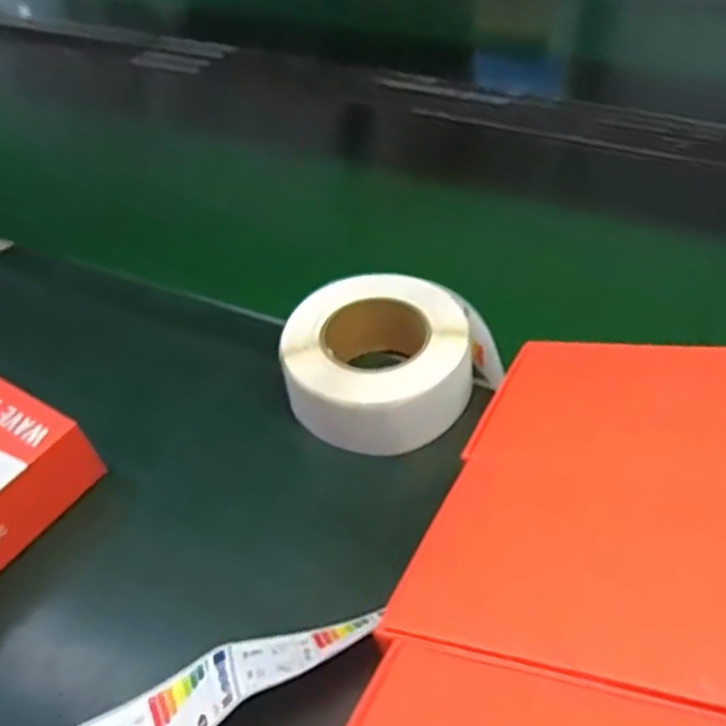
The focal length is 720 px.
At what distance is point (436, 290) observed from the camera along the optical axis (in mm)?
556

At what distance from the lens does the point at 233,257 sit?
173.4 centimetres

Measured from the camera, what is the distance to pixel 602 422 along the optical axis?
30.1 cm

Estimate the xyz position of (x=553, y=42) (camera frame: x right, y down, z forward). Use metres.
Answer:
(0.589, -0.967, 2.173)

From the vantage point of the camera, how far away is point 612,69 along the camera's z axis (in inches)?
82.63

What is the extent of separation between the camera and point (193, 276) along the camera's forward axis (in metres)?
1.688

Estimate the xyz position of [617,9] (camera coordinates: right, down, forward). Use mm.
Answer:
(738, -1006, 2037)

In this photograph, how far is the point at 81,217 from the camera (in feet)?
4.915

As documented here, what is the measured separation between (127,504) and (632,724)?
426 millimetres

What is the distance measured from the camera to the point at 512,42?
2.231 metres

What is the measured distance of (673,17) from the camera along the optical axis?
1951 millimetres

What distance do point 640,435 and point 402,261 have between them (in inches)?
59.50

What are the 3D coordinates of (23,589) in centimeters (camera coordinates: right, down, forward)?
(-22.4, 15.3, 50.0)

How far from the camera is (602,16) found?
2063 millimetres

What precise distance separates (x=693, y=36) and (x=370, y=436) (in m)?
1.936
